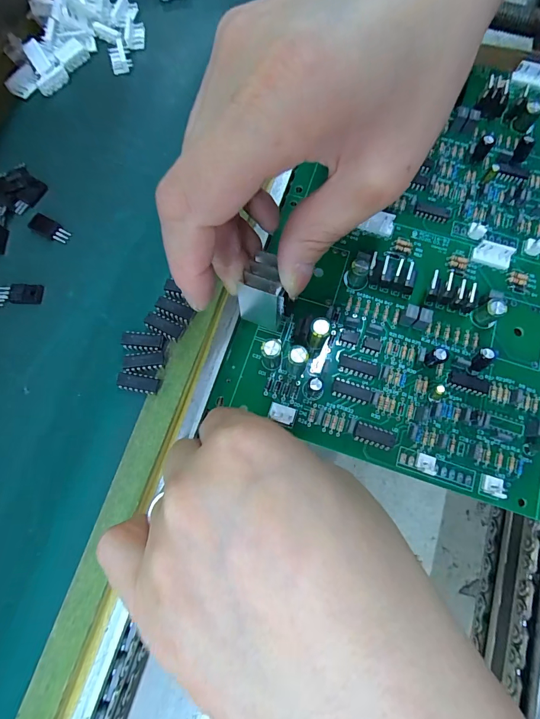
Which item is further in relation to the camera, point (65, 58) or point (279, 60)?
point (65, 58)

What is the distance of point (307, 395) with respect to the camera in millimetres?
181

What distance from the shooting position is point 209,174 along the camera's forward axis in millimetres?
96

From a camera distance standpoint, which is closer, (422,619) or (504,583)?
(422,619)

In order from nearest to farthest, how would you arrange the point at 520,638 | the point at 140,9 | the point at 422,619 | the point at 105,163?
1. the point at 422,619
2. the point at 520,638
3. the point at 105,163
4. the point at 140,9

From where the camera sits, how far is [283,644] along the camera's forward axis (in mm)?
79

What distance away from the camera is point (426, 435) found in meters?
0.176

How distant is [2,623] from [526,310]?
0.283m

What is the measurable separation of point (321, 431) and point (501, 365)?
3.88 inches

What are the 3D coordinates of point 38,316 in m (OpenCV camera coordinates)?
(-0.119, -0.022, 0.186)

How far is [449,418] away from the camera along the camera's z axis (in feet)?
0.584

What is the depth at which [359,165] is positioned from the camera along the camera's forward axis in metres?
0.114

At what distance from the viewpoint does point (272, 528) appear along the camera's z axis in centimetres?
8.9

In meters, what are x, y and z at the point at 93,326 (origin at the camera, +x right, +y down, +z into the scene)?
(-0.089, -0.017, 0.183)

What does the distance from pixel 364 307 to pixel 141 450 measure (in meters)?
0.131

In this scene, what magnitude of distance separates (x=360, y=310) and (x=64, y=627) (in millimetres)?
192

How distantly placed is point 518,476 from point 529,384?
0.150 feet

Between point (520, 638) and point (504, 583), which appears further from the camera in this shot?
point (504, 583)

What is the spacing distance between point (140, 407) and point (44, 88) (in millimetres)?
209

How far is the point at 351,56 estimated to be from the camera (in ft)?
0.293

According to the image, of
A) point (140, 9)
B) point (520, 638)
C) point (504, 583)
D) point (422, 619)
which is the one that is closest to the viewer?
point (422, 619)

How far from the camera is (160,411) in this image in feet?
0.542

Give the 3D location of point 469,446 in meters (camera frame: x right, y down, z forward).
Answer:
(0.096, 0.042, 0.175)
